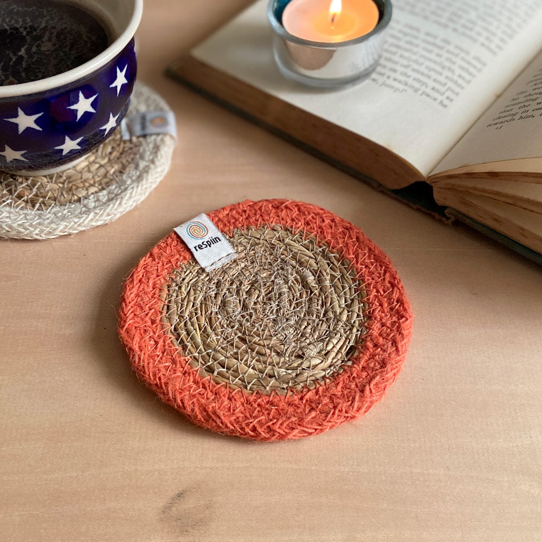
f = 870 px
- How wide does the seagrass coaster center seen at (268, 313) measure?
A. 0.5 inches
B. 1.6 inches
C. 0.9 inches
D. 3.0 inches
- D. 3.0 inches
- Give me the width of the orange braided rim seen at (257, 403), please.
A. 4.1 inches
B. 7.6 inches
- A. 4.1 inches
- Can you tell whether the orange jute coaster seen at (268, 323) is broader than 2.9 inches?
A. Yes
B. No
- A. Yes
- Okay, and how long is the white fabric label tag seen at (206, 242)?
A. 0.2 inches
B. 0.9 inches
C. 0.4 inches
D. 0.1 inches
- B. 0.9 inches
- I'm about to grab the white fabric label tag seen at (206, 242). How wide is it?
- 0.6 inches
